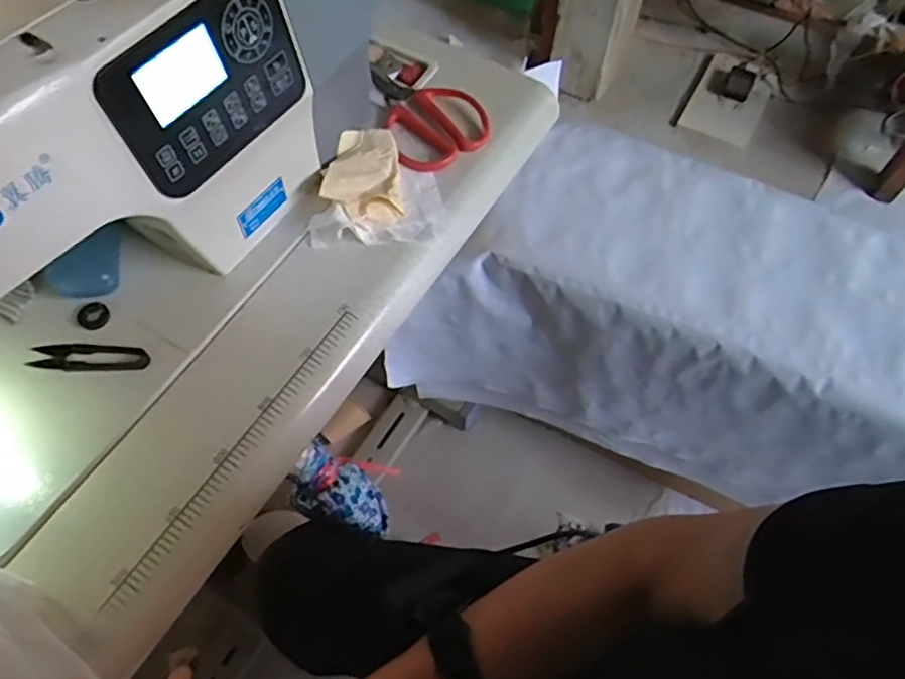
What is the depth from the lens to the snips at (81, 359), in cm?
52.2
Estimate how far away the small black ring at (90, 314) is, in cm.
54.1
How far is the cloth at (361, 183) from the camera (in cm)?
60.0
